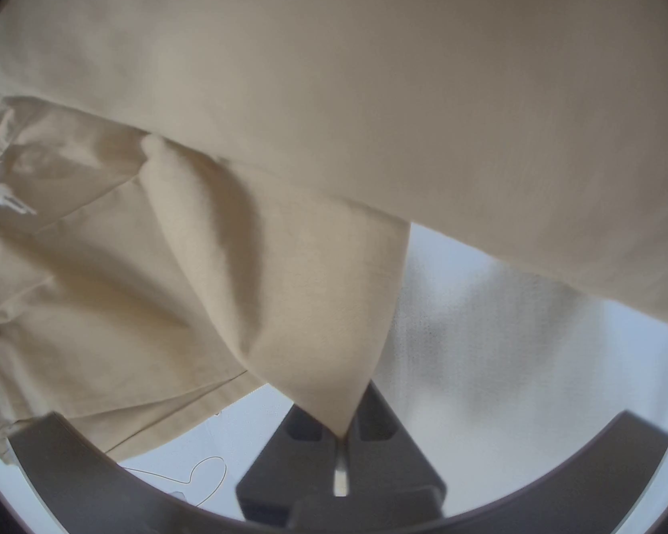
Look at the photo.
Question: Estimate the distance between the camera and point (506, 398).
Answer: about 7.0 cm

Question: how far point (421, 398) from point (506, 398)
Answer: about 4.4 cm

Question: What's the range from the camera to point (473, 326)?
Answer: about 8.8 cm

